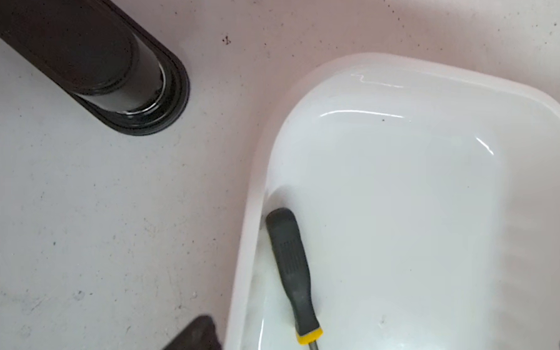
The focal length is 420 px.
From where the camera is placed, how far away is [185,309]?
0.762ft

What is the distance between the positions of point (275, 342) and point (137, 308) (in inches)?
2.63

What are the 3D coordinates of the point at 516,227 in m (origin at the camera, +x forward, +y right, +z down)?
(0.231, 0.140, 0.031)

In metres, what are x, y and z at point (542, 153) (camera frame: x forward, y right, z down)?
(0.201, 0.140, -0.009)

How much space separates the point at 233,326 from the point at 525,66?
8.50 inches

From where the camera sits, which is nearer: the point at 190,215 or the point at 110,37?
the point at 110,37

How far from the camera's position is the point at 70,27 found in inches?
6.33

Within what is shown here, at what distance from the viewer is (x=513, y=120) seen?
0.653 ft

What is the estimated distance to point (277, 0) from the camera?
0.225 metres

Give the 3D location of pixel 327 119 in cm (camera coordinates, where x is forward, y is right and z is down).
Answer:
(22.9, 2.6, -2.8)

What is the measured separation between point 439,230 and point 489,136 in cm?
6.1

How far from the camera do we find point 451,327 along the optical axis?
9.56 inches

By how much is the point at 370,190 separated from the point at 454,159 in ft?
0.179

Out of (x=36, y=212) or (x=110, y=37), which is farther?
(x=36, y=212)

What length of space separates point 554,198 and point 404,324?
0.106 m

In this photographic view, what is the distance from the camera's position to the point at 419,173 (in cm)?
23.5

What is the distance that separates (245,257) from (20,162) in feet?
0.378

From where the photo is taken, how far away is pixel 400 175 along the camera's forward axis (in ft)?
0.768

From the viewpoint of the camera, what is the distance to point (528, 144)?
8.17 inches

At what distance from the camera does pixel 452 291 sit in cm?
24.1
